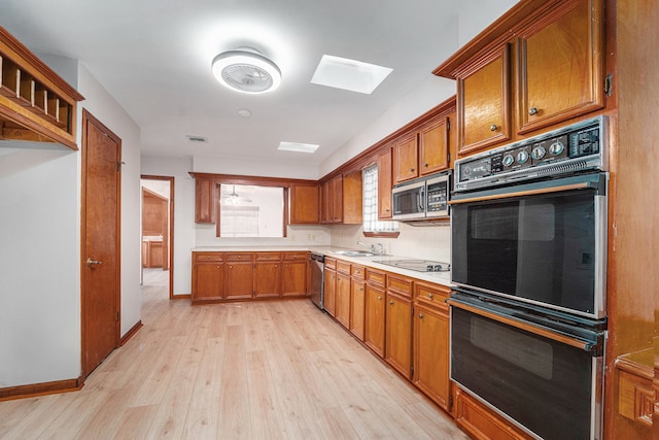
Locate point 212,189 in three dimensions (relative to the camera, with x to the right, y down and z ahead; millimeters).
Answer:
(-2064, -546, 5316)

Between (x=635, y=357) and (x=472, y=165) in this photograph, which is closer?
(x=635, y=357)

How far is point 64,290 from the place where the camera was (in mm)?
2283

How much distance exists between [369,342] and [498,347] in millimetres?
1652

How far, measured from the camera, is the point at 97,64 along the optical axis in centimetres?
242

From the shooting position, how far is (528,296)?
134 cm

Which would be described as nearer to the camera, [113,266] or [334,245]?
[113,266]

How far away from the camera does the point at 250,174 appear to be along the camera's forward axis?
555 cm

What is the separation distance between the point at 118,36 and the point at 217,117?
151cm

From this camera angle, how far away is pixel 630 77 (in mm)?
1104

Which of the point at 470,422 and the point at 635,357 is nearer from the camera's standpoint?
the point at 635,357

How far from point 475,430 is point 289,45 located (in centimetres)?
271

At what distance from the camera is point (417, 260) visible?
10.3 ft

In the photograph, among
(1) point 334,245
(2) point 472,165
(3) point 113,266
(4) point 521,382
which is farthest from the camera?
(1) point 334,245

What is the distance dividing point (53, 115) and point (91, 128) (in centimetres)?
45

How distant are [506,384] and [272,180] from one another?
4.85 m

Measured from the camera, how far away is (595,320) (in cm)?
110

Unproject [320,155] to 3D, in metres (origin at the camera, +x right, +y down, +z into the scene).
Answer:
(-0.15, -1.14, 5.28)

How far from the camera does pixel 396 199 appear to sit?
9.78 ft

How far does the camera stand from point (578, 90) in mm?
1183

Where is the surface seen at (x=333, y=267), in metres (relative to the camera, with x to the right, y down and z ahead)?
(0.05, 0.63, 4.00)

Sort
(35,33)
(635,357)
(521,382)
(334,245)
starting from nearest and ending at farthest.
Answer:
(635,357) < (521,382) < (35,33) < (334,245)

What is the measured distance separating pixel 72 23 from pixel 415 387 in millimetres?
3476
